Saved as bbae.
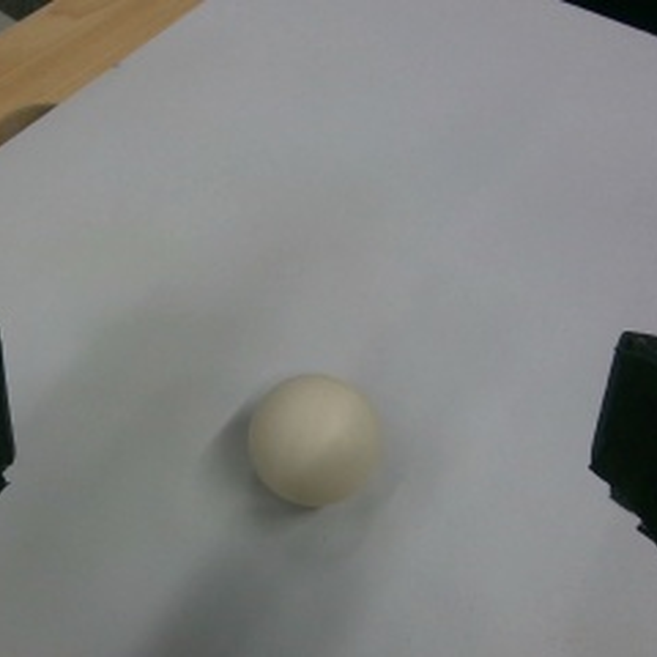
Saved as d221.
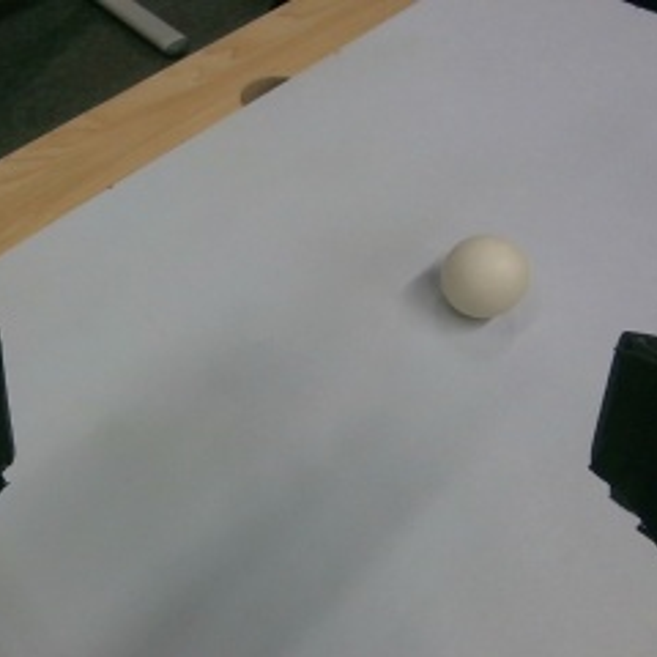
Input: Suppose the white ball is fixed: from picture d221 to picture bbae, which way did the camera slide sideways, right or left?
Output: Right
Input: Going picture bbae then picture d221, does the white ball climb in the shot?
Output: Yes
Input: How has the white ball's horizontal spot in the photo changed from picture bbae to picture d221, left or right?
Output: Right
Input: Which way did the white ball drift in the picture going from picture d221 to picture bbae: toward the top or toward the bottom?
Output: Toward the bottom
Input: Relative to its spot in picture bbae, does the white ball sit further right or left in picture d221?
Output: Right
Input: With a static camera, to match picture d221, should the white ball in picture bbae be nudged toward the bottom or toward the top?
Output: Toward the top
